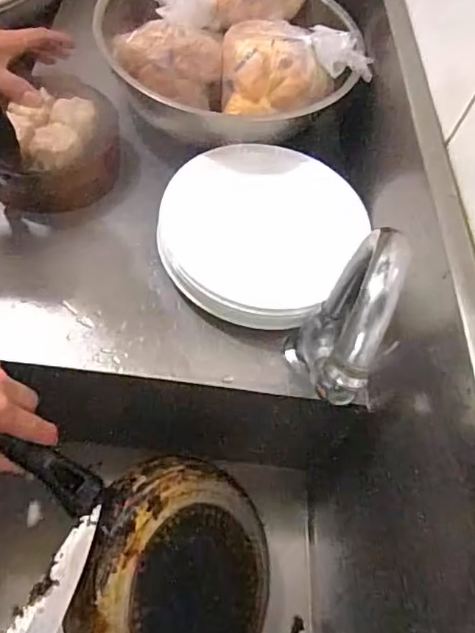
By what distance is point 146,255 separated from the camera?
0.513 meters

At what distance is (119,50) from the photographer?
52.1 cm

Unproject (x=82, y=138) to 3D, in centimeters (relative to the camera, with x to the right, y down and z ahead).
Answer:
(-14.9, -17.1, 49.9)

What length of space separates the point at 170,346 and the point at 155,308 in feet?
0.126

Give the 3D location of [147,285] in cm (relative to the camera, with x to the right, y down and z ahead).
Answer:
(-8.4, -3.3, 50.6)

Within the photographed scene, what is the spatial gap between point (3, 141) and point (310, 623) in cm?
53.5

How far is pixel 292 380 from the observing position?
0.499m

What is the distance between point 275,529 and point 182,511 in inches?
6.35

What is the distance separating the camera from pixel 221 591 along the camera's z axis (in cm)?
52.9

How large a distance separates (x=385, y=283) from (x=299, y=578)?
1.501 ft

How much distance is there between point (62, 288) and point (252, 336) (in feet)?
0.573

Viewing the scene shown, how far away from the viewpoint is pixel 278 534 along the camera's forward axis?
63.6 centimetres

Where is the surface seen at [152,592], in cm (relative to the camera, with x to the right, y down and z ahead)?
(-7.2, 21.3, 48.7)

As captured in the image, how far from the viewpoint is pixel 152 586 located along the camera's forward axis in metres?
0.487

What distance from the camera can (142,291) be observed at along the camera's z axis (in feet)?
1.651

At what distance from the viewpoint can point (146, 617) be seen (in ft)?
1.576

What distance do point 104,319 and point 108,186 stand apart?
0.448 feet

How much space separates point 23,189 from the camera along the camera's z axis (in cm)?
49.4
